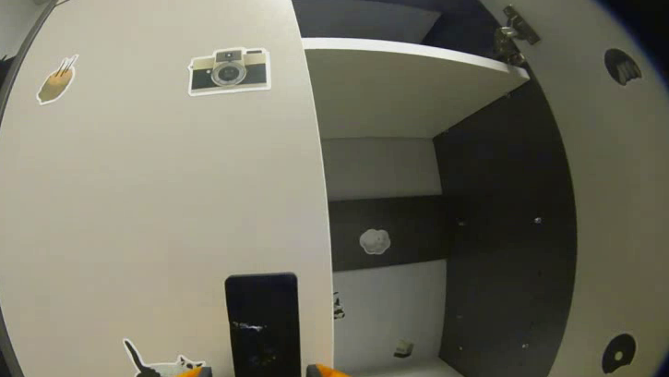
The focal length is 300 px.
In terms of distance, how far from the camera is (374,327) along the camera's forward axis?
0.455 meters

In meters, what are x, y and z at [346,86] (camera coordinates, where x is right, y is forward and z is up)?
(0.018, 0.300, 0.123)

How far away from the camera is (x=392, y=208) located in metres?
0.487

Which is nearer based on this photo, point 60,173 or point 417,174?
point 60,173

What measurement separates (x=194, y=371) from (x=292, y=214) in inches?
4.32

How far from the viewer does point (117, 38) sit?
15.5 centimetres

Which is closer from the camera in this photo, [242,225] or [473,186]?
[242,225]

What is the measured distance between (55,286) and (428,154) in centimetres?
54.6

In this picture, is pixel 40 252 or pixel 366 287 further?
pixel 366 287

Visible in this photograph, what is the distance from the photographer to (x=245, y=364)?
0.102 meters

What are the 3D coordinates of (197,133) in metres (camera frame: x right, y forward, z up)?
(-0.074, 0.151, 0.037)

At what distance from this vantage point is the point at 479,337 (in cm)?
35.7

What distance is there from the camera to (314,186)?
157 mm

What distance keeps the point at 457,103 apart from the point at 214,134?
1.047 ft

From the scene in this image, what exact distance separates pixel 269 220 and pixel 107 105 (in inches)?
5.43

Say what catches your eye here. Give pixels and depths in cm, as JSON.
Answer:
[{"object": "shoe cabinet", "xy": [147, 198], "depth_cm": 13.9}]

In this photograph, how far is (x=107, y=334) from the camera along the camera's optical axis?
0.118 metres

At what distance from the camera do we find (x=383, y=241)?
1.563ft
